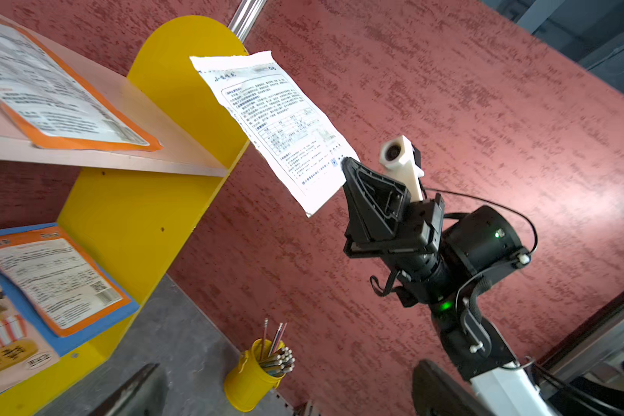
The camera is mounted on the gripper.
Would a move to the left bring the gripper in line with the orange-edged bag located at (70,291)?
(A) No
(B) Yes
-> B
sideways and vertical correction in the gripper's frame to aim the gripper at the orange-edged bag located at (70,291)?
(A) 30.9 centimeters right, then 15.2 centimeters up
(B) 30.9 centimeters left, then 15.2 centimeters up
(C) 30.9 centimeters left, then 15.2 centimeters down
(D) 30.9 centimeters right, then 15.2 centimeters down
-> C
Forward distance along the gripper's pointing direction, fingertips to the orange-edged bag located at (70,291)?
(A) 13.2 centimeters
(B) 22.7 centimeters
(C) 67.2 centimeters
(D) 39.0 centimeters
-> B
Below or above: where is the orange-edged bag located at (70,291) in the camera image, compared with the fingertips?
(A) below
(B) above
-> B
